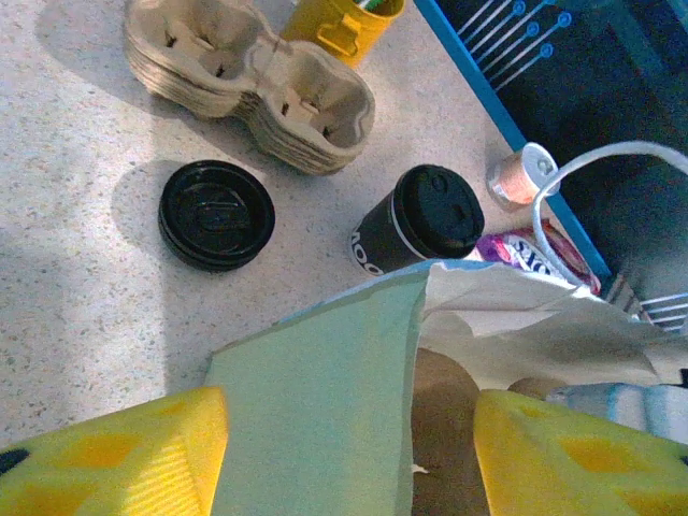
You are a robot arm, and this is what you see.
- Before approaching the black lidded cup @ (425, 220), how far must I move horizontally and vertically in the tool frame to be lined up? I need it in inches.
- The gripper should go 2.3 in right and 2.0 in down.
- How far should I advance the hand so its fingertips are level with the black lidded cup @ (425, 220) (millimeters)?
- 240 mm or so.
